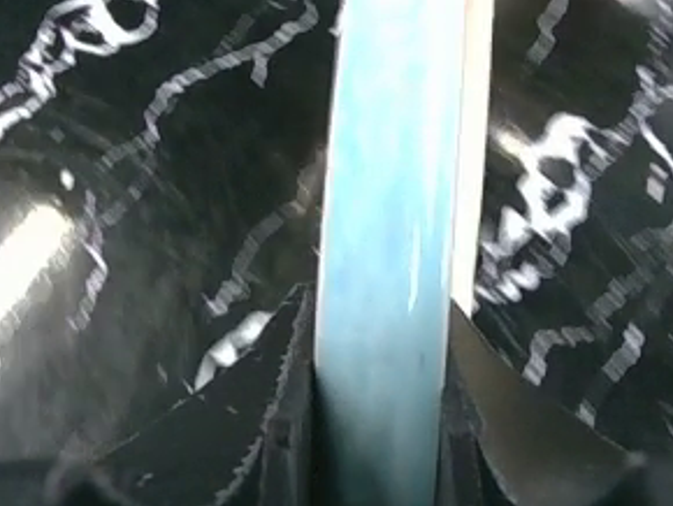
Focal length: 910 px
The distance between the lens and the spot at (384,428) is 4.2 in.
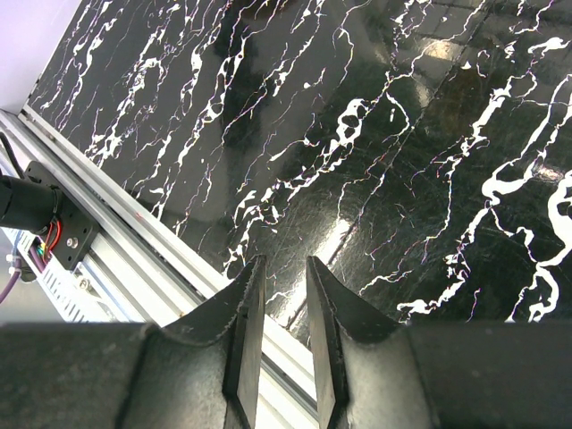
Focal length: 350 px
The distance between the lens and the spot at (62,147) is 19.7 in.
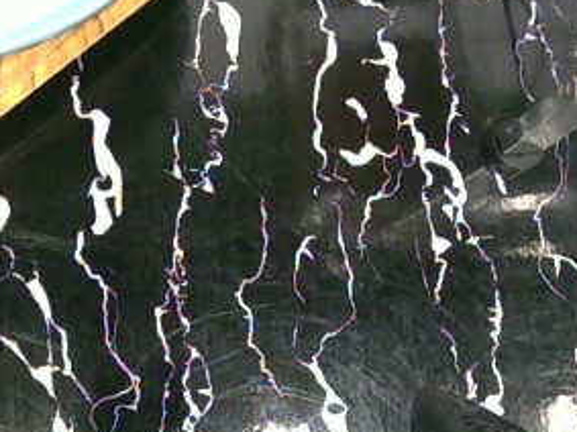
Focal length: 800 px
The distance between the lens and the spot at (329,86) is 13.8 in.
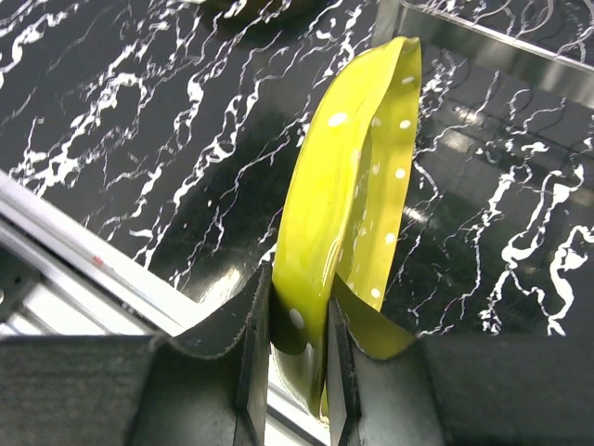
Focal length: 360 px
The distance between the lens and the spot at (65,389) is 1.2 in.
